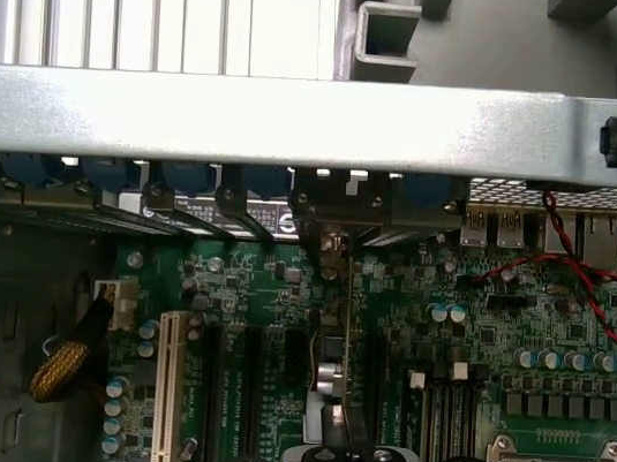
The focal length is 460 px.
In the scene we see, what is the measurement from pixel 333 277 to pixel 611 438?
16.3 cm

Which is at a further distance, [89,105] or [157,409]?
[157,409]

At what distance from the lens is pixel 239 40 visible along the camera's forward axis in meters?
0.263

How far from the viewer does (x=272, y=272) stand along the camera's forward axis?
23.4 cm

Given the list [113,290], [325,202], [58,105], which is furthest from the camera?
[113,290]

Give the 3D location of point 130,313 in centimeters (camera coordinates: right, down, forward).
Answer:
(-8.8, 4.1, 22.3)

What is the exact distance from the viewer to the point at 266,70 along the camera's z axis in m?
0.260

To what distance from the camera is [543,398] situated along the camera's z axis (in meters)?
0.223

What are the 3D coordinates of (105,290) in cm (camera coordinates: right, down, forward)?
(-9.3, 2.8, 20.7)

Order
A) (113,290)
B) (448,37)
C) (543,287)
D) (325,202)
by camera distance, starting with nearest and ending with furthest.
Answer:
(325,202), (113,290), (543,287), (448,37)

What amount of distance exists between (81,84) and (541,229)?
7.85 inches

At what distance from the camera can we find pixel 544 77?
25.7 cm

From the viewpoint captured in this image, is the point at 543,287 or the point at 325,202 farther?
the point at 543,287

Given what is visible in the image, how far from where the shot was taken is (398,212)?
0.126 m

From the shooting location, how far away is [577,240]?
0.683 feet

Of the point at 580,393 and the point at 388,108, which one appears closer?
the point at 388,108

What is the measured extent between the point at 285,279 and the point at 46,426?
125 millimetres

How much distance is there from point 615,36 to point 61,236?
0.309 meters

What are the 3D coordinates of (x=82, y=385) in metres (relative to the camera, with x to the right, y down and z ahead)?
(-0.108, 0.074, 0.211)

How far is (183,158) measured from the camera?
0.282ft

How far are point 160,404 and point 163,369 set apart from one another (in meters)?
0.017

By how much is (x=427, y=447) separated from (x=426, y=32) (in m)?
0.224

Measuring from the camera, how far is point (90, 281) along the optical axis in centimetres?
22.5
